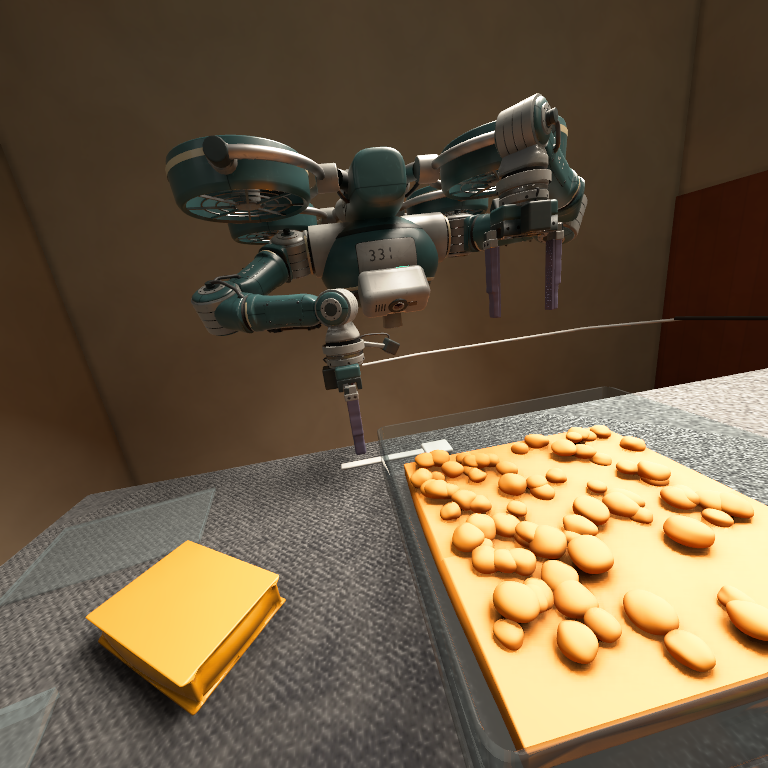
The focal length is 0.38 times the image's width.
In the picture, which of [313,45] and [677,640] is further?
[313,45]

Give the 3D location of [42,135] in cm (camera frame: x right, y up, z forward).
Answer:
(-155.6, 113.3, 147.3)

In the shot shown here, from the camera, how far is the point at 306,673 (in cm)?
27.5

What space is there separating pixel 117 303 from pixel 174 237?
46.2cm

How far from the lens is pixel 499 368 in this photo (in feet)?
6.97

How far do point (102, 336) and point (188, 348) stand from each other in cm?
42.1

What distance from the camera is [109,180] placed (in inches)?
61.15

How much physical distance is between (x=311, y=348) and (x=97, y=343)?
1.12 metres

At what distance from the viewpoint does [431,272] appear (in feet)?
2.41

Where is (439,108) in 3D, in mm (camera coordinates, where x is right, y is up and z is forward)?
(289, 1437, 1686)

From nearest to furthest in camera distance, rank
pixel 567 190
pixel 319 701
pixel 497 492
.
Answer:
pixel 319 701
pixel 497 492
pixel 567 190

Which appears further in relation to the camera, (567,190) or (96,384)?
(96,384)

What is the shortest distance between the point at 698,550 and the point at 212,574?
487mm

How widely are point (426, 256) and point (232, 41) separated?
1717 millimetres

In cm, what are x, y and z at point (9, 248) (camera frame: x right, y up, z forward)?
(-164.4, 59.5, 141.9)

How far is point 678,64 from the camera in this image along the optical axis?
5.930 feet

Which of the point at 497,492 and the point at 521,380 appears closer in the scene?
the point at 497,492

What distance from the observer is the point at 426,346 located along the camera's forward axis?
2.01m

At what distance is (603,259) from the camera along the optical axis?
2.04 meters

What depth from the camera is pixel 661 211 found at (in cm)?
201.5

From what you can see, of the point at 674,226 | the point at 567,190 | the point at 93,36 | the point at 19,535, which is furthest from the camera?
the point at 674,226

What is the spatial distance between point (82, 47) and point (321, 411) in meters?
1.99

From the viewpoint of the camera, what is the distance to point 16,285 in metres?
1.42
